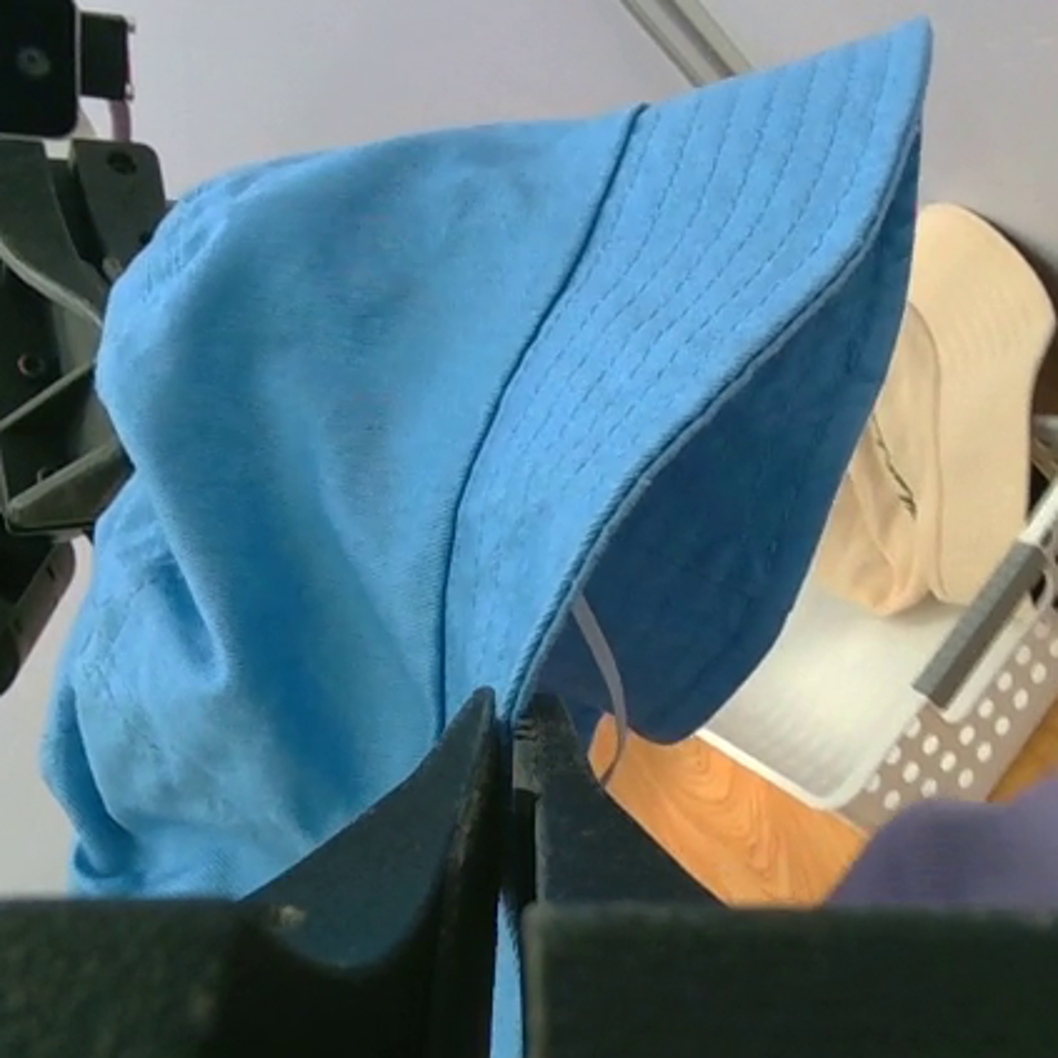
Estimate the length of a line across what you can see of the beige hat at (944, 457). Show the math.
True size ≈ 19.6 cm
Edges: (899, 608), (1009, 244)
Size in pixels = √((1009 − 899)² + (608 − 244)²) = 380 px
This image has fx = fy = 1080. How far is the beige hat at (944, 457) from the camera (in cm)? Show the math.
Depth = focal length × true size / size in pixels = 1080 × 19.6 / 380 = 55.7 cm
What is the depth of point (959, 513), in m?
0.52
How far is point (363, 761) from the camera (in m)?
0.17
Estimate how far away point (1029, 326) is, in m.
0.52
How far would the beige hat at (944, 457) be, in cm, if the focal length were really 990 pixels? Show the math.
Depth = focal length × true size / size in pixels = 990 × 19.6 / 380 = 51.1 cm
